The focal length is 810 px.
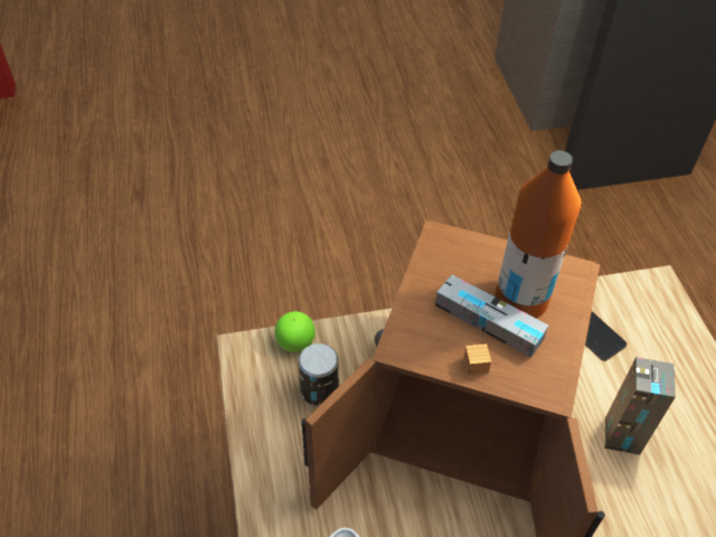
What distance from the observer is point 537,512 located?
137.4 cm

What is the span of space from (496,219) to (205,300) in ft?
3.288

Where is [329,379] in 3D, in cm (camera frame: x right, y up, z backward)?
(-5.2, -20.3, -147.9)

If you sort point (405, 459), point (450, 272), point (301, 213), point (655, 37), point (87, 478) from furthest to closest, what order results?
1. point (301, 213)
2. point (655, 37)
3. point (87, 478)
4. point (405, 459)
5. point (450, 272)

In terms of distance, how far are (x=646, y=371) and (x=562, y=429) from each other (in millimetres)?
236

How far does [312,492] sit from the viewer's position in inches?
53.68

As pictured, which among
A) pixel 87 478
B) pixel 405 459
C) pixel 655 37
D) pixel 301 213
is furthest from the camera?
pixel 301 213

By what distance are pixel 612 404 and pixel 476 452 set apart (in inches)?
10.61

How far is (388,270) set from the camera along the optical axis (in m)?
2.589

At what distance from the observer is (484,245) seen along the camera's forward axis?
140.6 centimetres

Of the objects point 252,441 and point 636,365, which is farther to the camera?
point 252,441

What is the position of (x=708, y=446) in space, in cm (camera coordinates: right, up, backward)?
(65.0, -33.1, -150.2)

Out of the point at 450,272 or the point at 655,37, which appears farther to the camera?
the point at 655,37

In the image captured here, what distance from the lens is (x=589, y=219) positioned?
274.5 centimetres

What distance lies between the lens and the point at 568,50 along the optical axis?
2770mm

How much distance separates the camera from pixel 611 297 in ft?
5.654

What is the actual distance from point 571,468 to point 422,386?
1.412 ft

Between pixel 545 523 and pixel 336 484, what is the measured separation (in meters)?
0.360

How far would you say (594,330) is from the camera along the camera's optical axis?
65.22 inches

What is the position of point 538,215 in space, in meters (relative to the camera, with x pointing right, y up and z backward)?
(0.251, 0.074, -1.128)

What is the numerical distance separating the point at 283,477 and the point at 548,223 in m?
0.672

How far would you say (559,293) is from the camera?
134.1 centimetres
